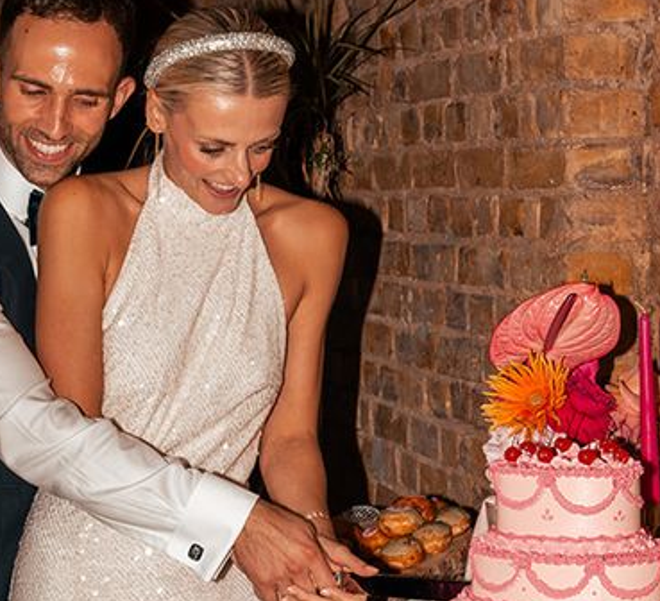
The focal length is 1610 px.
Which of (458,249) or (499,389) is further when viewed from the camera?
(458,249)

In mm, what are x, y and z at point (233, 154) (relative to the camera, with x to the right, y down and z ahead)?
(-133, -201, 2212)

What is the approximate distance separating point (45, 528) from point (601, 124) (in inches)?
57.5

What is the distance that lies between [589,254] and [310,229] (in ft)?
2.97

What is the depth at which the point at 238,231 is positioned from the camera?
2.36 meters

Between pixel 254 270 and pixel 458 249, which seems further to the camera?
pixel 458 249

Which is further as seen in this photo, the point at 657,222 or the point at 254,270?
the point at 657,222

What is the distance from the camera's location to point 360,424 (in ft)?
14.7

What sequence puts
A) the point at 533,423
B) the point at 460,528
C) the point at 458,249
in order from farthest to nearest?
the point at 458,249 > the point at 460,528 > the point at 533,423

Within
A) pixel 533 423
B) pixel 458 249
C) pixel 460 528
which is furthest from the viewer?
pixel 458 249

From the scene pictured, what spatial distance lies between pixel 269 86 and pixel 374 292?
210 cm

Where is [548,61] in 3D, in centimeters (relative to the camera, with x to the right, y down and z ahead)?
(43, -47, 320)

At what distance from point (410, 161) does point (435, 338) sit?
0.44 metres

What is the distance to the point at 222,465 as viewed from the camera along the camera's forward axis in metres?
2.32

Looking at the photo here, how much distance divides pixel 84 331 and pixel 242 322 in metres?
0.24

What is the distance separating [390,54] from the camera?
405 centimetres

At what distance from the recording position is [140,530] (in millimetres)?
2148

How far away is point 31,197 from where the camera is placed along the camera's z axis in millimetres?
2362

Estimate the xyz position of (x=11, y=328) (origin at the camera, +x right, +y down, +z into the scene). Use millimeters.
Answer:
(-442, 39, 2209)

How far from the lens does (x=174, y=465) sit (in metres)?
2.13

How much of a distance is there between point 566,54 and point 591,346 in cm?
108

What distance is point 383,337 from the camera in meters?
4.24

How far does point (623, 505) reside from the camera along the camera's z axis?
2.03 metres
